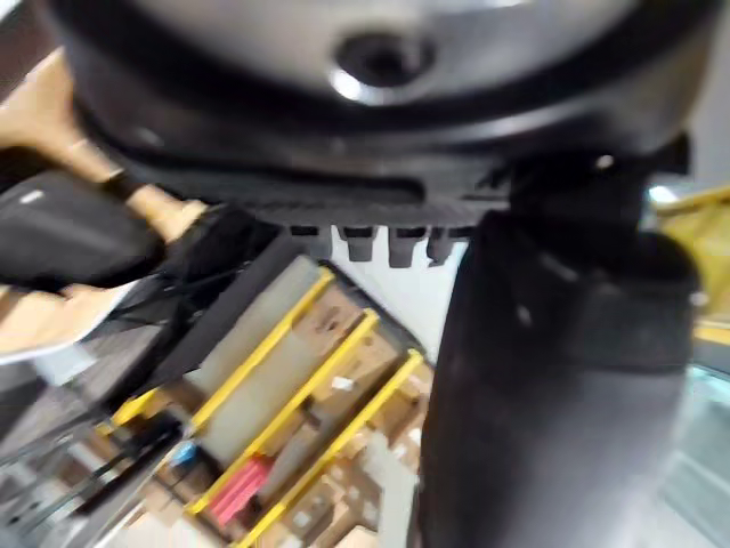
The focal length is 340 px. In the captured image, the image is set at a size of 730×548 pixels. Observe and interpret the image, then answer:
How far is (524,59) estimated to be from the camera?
45 millimetres

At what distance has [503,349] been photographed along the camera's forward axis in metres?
0.052

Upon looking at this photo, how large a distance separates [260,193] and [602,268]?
5.6cm

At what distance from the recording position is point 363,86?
4.9 cm

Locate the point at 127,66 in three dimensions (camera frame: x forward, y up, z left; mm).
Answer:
(47, 32, 36)

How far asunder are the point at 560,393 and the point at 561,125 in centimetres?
3.8

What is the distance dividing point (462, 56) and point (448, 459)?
0.064m

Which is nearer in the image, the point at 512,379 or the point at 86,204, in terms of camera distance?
the point at 512,379

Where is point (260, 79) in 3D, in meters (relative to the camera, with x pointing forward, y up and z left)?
(0.049, 0.031, 0.017)

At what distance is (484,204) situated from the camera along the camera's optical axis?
62 mm

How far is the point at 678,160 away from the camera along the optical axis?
52 mm

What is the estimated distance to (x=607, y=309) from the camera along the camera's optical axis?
4.5cm

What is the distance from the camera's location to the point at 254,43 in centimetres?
4.6

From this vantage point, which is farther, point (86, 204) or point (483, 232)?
point (86, 204)

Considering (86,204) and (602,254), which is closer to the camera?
(602,254)

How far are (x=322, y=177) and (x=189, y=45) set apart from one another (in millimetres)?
24

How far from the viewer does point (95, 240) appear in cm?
46.3

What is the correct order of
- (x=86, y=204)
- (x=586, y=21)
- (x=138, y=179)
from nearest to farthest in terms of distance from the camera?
(x=586, y=21) < (x=138, y=179) < (x=86, y=204)

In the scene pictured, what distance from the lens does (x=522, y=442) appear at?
0.167ft

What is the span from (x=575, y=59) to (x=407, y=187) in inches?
1.11

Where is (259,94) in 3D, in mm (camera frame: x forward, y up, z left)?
(50, 29, 18)

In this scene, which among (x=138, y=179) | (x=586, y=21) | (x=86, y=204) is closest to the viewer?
(x=586, y=21)
